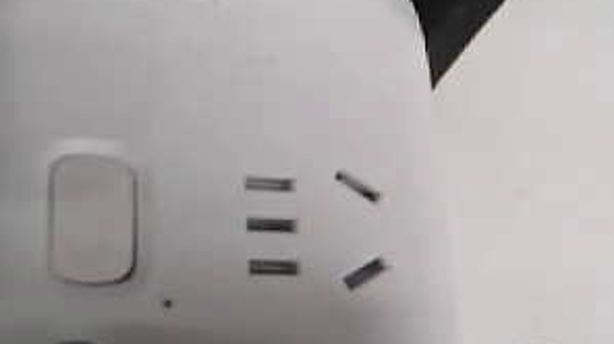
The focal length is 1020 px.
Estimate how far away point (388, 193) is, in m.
0.162
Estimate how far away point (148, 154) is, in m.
0.149
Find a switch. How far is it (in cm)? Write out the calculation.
Location: (92, 183)
Endpoints: (94, 156), (94, 284)
Size in the image = 284 − 156 = 128 px
Physical size ≈ 1.9 cm
Depth = focal length × physical size / size in the image = 1020 × 1.9 / 128 = 15.1 cm
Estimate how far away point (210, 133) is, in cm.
15.3
